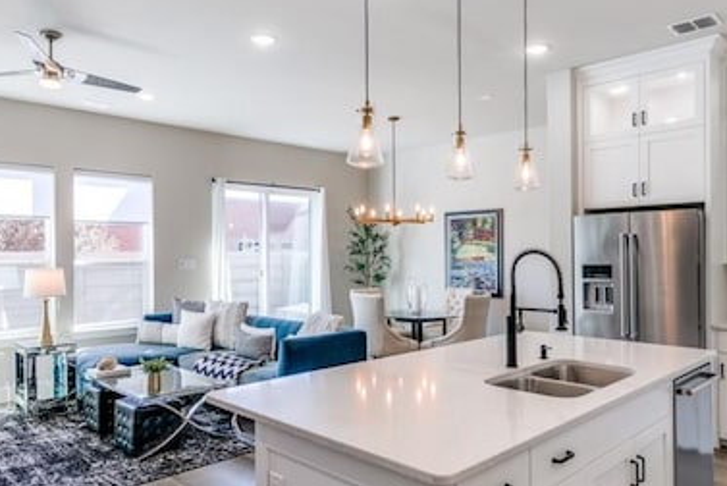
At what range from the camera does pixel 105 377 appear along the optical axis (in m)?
4.52

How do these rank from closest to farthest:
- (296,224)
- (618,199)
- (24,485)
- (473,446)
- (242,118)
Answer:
(473,446)
(24,485)
(618,199)
(242,118)
(296,224)

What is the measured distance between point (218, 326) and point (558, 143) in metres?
3.63

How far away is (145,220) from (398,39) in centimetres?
378

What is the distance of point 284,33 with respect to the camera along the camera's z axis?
153 inches

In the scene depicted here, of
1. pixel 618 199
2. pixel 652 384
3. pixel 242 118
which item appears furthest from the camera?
pixel 242 118

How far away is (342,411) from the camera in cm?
185

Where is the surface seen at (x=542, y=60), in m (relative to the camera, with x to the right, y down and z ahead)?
(1.39, -1.41, 4.48)

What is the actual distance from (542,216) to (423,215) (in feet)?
4.76

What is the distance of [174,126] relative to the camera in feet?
21.6

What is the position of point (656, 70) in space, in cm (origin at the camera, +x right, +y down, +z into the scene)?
(218, -128, 429)

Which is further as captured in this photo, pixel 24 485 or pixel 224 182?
pixel 224 182

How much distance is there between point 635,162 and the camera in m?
4.38

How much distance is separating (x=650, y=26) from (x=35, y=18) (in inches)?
155

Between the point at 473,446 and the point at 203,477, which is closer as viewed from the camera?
the point at 473,446

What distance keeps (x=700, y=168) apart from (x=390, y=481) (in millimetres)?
3646

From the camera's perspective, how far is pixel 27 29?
3739mm

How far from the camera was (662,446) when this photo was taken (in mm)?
2477

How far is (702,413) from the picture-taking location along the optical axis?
2.79 m

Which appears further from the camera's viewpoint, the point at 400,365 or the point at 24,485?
the point at 24,485

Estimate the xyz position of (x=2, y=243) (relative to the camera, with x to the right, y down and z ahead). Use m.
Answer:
(-3.45, 0.01, 5.44)

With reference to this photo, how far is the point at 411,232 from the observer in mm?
8212

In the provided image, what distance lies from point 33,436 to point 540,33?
479 cm
